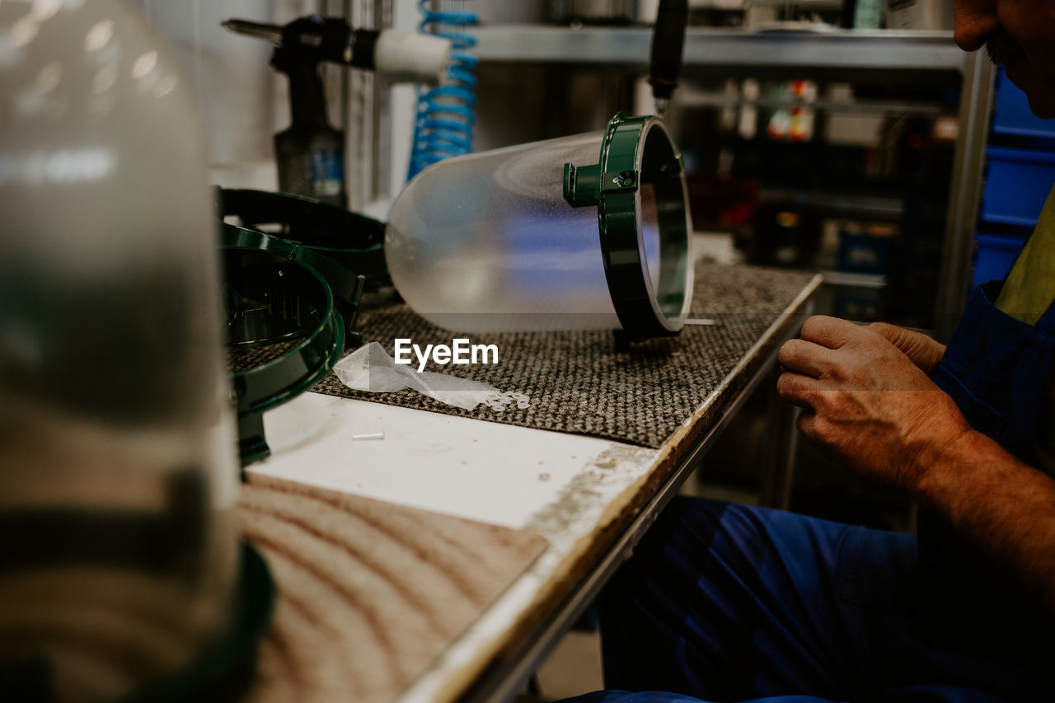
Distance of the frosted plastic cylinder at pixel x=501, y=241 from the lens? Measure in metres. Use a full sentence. The camera is separated from the frosted plastic cylinder at pixel x=501, y=241 by 1.062 metres.
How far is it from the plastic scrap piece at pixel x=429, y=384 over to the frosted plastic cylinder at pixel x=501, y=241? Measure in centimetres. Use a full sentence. From the plastic scrap piece at pixel x=429, y=384 to the frosted plastic cylinder at pixel x=501, y=241 it is 17.5 centimetres.
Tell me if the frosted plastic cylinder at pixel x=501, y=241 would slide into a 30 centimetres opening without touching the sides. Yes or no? yes
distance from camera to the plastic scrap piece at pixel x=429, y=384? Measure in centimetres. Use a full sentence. The camera is separated from the plastic scrap piece at pixel x=429, y=384 by 97.9 centimetres.
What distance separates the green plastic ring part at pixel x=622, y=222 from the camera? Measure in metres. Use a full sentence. The green plastic ring part at pixel x=622, y=222 is at a depth of 0.966 metres.
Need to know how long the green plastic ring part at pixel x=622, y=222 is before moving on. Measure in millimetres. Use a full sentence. Judging from the image, the green plastic ring part at pixel x=622, y=222 is about 212 millimetres long.
